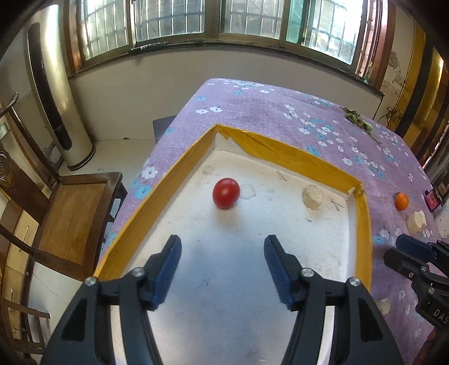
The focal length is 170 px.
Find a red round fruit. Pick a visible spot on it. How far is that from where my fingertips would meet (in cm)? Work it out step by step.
Where the fingertips would meet: at (221, 238), depth ≈ 13.1 cm
Red round fruit: at (226, 190), depth ≈ 17.4 cm
Ahead = object depth − fingertip depth = 17.4 − 13.1 = 4.3 cm
Right of the fingertips ≈ 0.5 cm
Down from the fingertips ≈ -3.7 cm
Distance = √(ahead² + right² + down²) = √(4.3² + 0.5² + (-3.7)²) = 5.7 cm
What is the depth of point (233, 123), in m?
0.31
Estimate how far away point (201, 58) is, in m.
0.88
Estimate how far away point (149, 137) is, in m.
1.47
